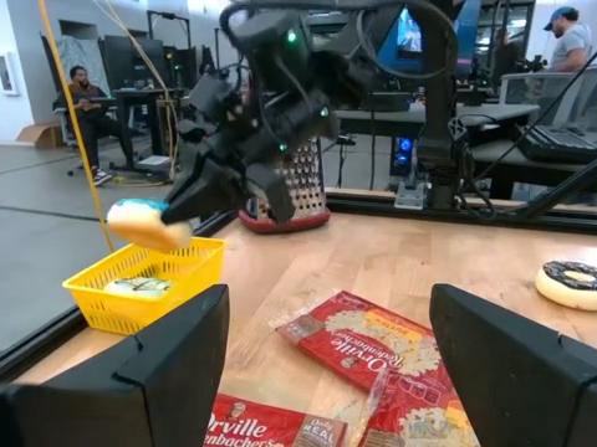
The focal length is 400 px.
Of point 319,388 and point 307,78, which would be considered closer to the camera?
point 319,388

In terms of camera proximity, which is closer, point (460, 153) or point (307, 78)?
point (307, 78)

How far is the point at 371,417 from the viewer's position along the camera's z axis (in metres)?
0.28

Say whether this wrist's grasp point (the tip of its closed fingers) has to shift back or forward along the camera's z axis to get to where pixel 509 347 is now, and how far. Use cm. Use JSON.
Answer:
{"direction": "back", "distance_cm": 3.5}

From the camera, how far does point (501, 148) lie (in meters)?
1.04

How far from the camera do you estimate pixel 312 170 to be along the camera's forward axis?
2.187 ft

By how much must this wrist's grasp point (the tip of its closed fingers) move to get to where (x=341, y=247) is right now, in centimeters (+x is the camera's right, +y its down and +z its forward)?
(5.6, 1.6, 50.0)

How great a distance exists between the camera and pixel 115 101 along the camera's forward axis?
3837 mm

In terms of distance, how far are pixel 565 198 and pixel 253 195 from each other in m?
0.55

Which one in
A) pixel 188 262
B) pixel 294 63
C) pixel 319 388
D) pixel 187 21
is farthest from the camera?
pixel 187 21

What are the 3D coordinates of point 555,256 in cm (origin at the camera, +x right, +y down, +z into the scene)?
(36.4, 4.7, 57.3)

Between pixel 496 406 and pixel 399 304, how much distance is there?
0.39 m

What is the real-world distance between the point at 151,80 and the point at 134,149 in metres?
0.95

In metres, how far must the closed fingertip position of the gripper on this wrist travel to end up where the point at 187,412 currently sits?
0.05

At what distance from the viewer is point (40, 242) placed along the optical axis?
2.71m

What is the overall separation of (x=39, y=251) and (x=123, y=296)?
2.69 m

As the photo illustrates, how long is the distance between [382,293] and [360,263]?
0.263 ft

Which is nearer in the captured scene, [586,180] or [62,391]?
[62,391]

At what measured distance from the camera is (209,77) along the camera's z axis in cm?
37.0

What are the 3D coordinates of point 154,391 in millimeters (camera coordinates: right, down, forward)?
(-22, 26, 62)

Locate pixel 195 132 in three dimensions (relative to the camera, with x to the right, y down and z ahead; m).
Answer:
(-0.106, -0.095, 0.416)

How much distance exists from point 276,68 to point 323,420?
0.30 m

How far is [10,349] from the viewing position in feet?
1.15

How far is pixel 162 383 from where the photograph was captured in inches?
2.56

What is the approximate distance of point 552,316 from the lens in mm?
433

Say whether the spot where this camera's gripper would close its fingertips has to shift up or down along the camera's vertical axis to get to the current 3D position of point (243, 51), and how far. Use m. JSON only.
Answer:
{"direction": "up", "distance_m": 0.174}

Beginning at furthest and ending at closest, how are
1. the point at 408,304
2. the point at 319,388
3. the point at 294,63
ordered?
1. the point at 408,304
2. the point at 294,63
3. the point at 319,388
